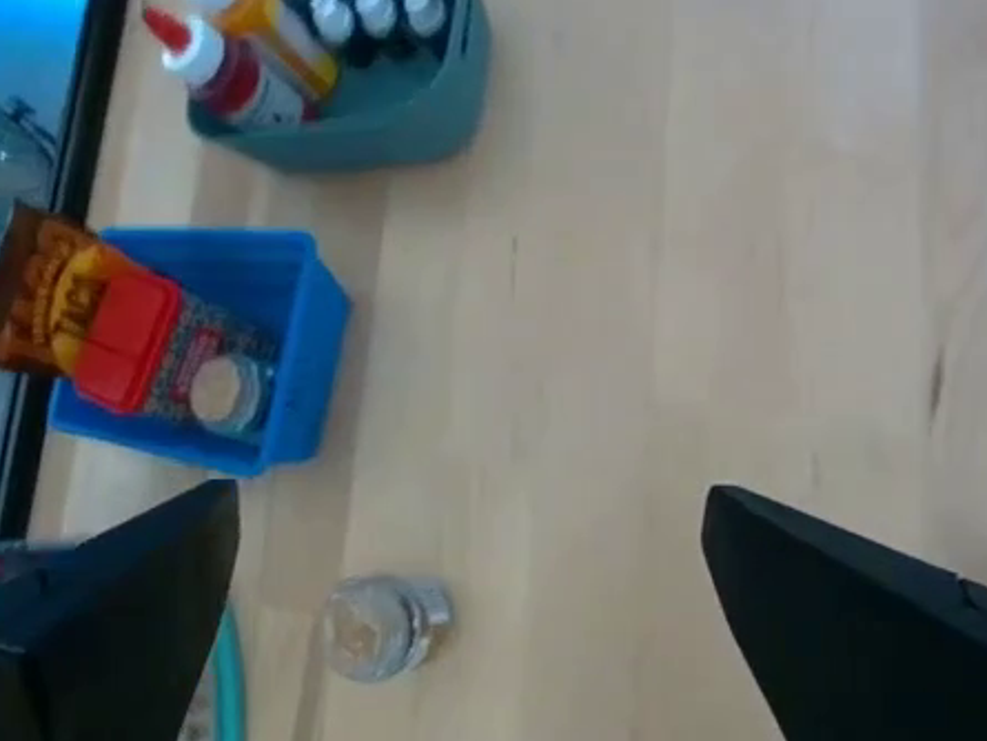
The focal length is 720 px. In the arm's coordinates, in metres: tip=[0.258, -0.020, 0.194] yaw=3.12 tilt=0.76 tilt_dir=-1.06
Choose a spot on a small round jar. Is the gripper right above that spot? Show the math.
Small round jar: pixel (384, 626)
Spot straight below the gripper: (649, 565)
Gap right in the picture ~ -0.097 m
Gap up in the picture ~ -0.023 m
Picture right, in the arm's axes = (cos(yaw), sin(yaw)) = (cos(3.12), sin(3.12)) = (-1.000, 0.022)
Picture up, in the arm's axes = (-sin(yaw), cos(yaw)) = (-0.022, -1.000)
Move = gap right * picture right + gap up * picture up = -0.097 * (-1.000, 0.022) + (-0.023) * (-0.022, -1.000) = (0.098, 0.021) m
Goal = tip + move = (0.258, -0.020) + (0.098, 0.021) = (0.356, 0.001) m
Length of the move = sqrt(0.098**2 + 0.021**2) = 0.100 m
Lined up (within 0.02 m)? 0.100 >= 0.02, so no
